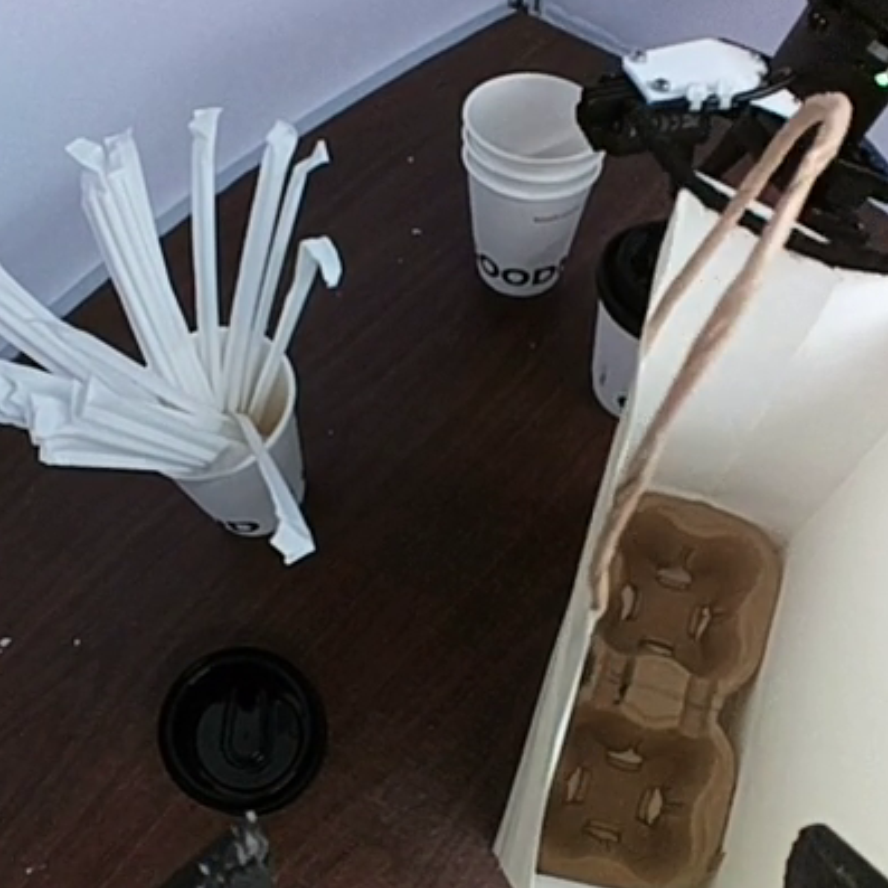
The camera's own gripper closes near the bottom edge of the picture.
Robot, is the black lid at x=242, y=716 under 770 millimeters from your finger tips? yep
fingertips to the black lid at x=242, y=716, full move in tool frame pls 154 millimeters to the left, 181 millimeters down and 223 millimeters forward
